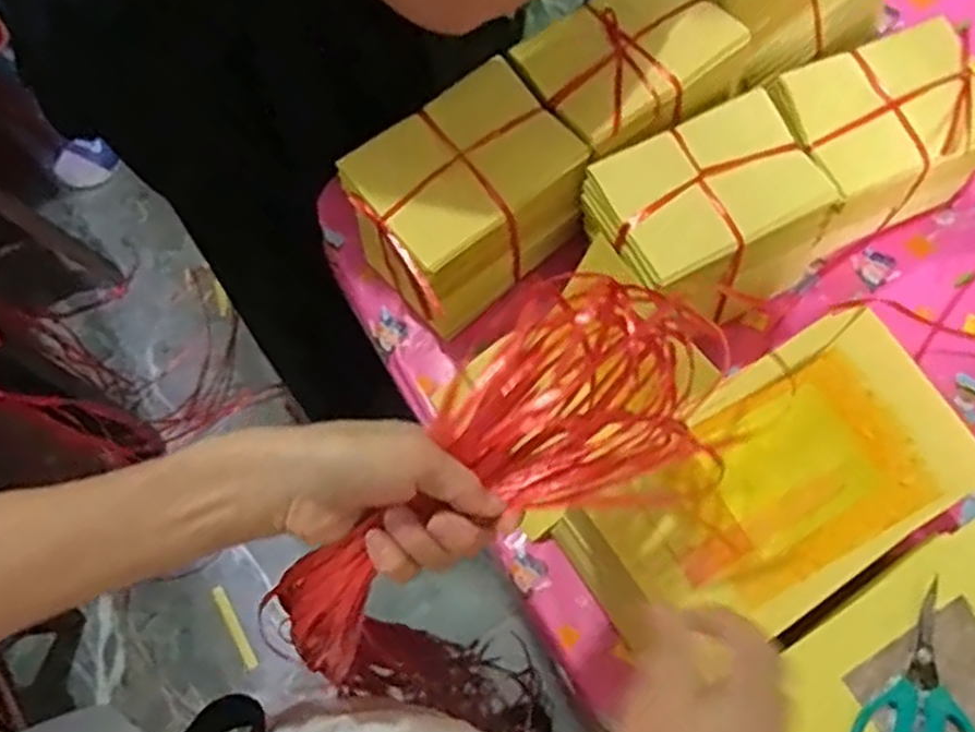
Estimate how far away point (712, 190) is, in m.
0.630
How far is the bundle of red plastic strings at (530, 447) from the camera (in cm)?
43.1
